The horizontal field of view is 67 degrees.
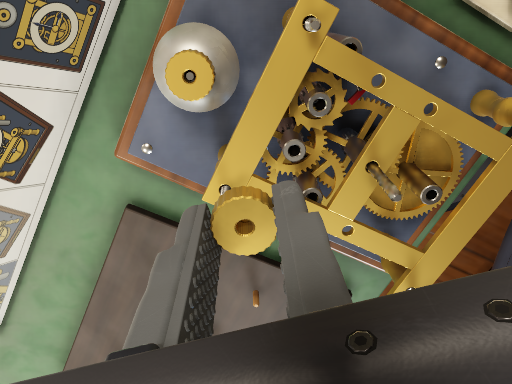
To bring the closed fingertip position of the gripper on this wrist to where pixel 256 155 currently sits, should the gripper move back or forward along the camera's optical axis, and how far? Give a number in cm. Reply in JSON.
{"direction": "forward", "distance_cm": 6.2}

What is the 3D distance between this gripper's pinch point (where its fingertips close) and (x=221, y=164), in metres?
0.070

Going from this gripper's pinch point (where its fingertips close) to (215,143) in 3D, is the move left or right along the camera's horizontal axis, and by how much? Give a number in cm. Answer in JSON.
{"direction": "left", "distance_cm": 2.5}

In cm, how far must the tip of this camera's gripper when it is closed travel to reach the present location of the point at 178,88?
8.8

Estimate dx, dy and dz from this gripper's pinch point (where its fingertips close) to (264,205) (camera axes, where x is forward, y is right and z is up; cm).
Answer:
(-1.5, 0.7, 0.4)

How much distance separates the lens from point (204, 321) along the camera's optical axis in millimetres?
111

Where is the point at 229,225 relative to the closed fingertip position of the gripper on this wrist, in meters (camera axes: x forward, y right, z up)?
(-0.012, -0.006, -0.003)

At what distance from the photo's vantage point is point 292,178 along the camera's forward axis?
27.2 centimetres

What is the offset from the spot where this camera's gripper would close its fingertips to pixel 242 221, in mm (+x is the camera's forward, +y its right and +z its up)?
(-1, -1, -3)

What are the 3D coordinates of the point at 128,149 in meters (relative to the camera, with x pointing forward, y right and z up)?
(0.282, -0.093, 0.031)

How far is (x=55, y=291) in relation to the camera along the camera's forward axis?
0.362 metres

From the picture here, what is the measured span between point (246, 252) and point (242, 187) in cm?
2.5

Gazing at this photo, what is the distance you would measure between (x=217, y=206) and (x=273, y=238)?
0.025 metres

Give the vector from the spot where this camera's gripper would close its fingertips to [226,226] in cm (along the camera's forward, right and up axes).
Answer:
(-1.2, -0.7, -0.4)

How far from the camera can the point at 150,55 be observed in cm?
25.9

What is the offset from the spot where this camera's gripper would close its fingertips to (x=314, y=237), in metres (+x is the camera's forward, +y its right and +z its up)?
(-0.047, 0.021, -0.004)

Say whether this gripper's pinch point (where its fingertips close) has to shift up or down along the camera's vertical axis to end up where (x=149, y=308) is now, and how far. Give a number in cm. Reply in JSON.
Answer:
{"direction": "down", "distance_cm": 2.1}

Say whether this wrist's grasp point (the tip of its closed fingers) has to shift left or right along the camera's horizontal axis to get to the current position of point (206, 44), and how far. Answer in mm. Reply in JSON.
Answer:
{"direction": "left", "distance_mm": 23}

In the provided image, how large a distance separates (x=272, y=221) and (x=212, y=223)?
0.022 meters

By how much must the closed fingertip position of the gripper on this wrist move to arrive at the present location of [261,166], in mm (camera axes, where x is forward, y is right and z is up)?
(133, 8, 28)
